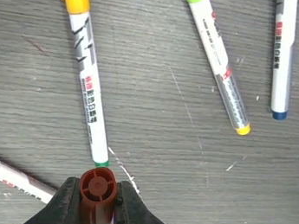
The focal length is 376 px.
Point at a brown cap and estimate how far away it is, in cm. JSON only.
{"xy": [98, 205], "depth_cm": 11.2}
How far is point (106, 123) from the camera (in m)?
0.23
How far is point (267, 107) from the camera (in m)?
0.25
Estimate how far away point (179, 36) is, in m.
0.20
